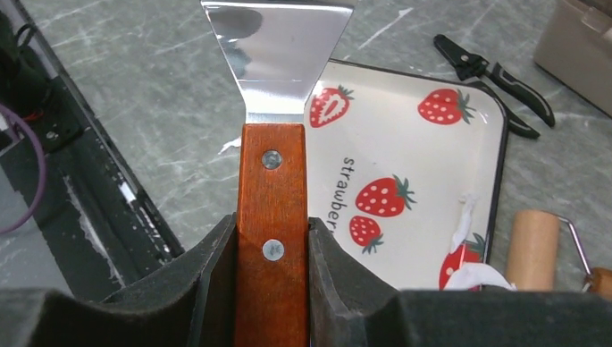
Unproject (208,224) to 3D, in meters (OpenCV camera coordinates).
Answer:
(-0.115, 0.059, 0.451)

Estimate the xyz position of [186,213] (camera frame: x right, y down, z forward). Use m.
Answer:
(-0.144, 0.048, 0.459)

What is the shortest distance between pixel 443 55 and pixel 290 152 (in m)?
0.436

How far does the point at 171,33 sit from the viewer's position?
565 mm

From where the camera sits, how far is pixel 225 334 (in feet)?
0.335

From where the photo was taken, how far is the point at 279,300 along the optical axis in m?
0.118

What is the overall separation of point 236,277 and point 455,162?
385 mm

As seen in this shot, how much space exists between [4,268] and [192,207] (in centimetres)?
24.2

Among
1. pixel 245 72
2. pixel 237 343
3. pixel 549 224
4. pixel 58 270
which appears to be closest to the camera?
pixel 237 343

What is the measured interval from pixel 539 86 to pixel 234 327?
49.7 cm

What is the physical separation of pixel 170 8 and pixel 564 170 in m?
0.572

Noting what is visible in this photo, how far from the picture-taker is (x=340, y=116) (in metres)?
0.483

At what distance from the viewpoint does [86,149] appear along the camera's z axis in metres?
0.502

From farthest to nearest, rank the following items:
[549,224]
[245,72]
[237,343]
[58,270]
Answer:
[58,270] → [549,224] → [245,72] → [237,343]

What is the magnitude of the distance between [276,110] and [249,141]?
2.3 cm

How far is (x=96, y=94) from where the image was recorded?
0.537 metres

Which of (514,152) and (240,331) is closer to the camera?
(240,331)

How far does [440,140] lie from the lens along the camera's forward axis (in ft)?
1.508

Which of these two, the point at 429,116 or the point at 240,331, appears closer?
the point at 240,331

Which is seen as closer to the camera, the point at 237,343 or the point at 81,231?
the point at 237,343

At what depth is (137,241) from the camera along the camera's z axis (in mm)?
450

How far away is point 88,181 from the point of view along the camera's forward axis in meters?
0.483

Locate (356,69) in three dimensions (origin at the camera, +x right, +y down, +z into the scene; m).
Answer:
(0.063, -0.134, 0.501)
